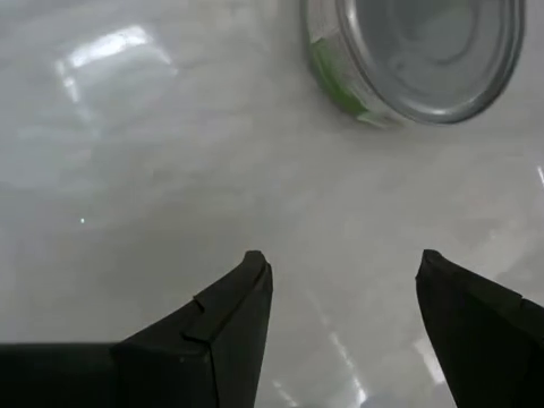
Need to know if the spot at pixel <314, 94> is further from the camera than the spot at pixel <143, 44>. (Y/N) Y
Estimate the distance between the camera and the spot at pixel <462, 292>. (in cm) 7.3 centimetres
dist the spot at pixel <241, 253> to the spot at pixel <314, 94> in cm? 7.3 centimetres
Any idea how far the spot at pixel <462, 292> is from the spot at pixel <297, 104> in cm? 10.4 centimetres
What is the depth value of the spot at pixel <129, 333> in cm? 14.3 centimetres
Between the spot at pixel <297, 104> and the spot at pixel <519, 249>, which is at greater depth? the spot at pixel <519, 249>
